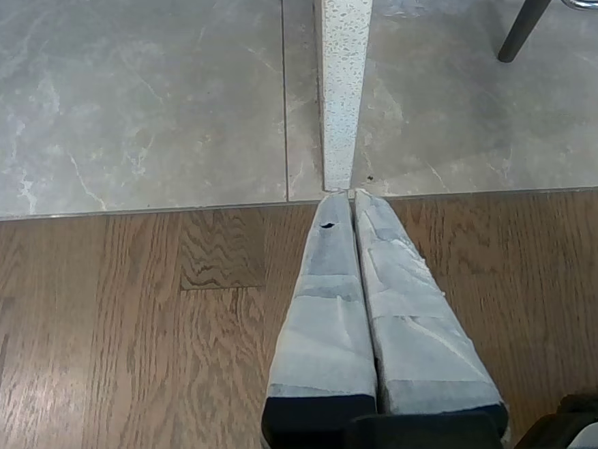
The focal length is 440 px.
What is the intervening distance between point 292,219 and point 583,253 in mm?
455

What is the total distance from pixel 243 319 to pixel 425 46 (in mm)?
584

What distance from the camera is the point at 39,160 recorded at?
76.3 cm

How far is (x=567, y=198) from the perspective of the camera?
2.295ft

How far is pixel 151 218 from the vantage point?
2.359 feet

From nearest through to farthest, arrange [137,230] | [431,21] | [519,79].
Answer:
1. [137,230]
2. [519,79]
3. [431,21]

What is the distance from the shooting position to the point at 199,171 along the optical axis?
0.744 m

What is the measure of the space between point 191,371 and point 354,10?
51.3cm

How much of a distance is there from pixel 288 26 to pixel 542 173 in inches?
20.62

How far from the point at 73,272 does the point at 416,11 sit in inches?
29.82

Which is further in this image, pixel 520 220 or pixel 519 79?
pixel 519 79

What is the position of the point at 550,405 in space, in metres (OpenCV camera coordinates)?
(0.351, 0.253, 0.605)

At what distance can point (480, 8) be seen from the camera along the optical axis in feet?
2.732

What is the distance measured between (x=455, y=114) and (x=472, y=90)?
0.198 ft

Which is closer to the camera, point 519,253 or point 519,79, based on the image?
point 519,253

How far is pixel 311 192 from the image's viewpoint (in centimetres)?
72.4

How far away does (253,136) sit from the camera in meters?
0.763

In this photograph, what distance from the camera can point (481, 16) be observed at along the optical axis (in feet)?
2.712

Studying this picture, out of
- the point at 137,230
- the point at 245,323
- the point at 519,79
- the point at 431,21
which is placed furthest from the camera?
the point at 431,21

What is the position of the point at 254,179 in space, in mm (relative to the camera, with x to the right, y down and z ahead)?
(-73, -72, 736)

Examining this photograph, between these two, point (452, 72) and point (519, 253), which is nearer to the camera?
point (519, 253)

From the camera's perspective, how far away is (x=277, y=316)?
66.0 cm

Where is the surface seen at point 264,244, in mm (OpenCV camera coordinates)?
(-54, 33, 698)
